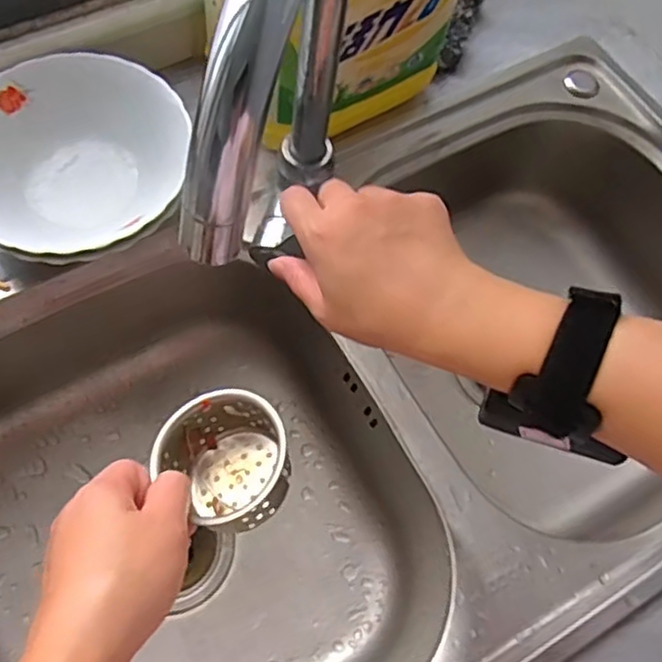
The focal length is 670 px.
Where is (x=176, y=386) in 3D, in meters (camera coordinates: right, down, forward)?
(-0.146, 0.052, 0.623)

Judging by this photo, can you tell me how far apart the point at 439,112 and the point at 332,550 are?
1.295ft

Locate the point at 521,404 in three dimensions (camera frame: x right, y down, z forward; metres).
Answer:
(0.083, 0.032, 0.303)

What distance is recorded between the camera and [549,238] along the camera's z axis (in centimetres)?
69.3

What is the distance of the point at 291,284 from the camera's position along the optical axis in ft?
1.250

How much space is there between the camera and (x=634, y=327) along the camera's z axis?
28.2cm

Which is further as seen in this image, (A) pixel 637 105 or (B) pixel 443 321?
(A) pixel 637 105

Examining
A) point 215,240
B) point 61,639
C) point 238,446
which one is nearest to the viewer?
point 215,240

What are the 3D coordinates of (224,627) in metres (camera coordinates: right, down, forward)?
(-0.088, 0.244, 0.558)

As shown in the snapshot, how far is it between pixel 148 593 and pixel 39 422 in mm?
359

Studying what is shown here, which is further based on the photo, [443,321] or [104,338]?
[104,338]

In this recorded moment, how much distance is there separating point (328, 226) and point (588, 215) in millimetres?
416

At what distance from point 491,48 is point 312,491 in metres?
0.443

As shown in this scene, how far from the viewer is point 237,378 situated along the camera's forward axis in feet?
2.087

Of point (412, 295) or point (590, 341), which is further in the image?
point (412, 295)

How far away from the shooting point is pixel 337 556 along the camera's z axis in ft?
1.915

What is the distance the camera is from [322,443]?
0.611 m

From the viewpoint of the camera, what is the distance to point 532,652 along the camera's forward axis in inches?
16.90

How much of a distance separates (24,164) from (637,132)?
1.720 ft

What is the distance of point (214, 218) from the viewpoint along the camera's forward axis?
0.222 m

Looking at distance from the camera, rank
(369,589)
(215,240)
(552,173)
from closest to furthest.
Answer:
1. (215,240)
2. (369,589)
3. (552,173)

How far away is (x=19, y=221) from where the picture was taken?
477 mm

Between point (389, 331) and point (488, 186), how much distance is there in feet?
1.414
